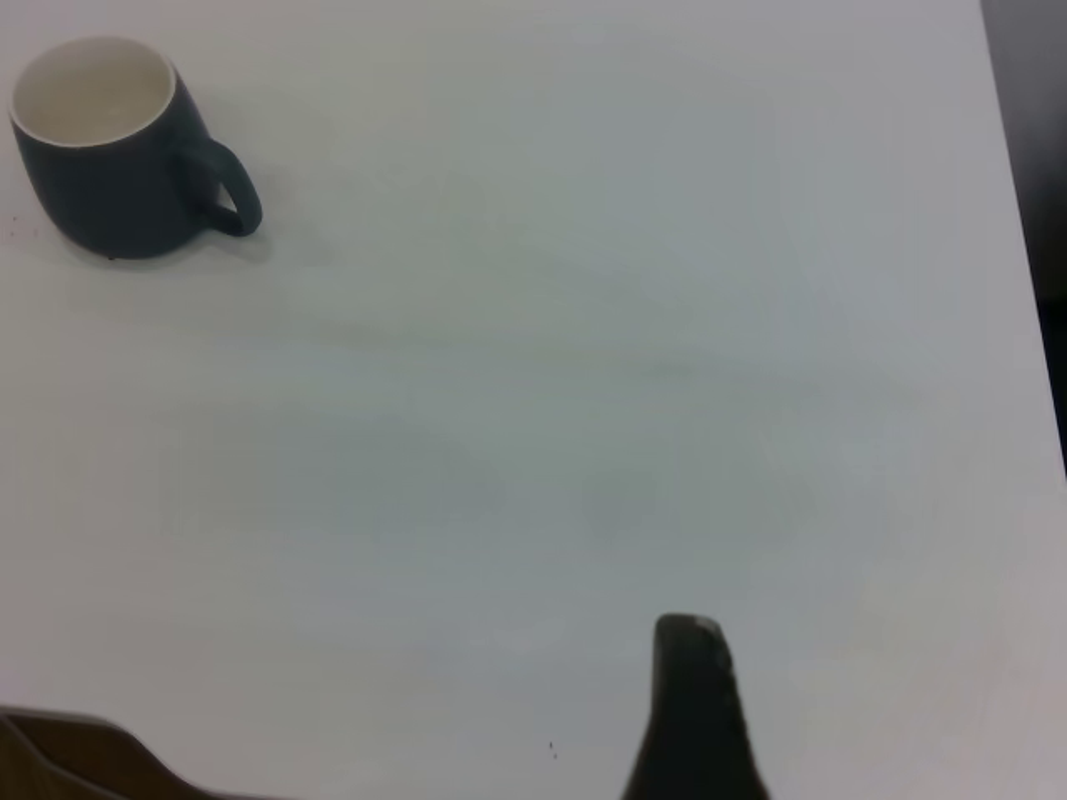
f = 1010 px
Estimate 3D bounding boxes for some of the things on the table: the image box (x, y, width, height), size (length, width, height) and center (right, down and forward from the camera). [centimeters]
1. dark blue mug: [10, 37, 252, 221], [10.5, 6.7, 9.5], [-20.1, -12.6, 53.8] cm

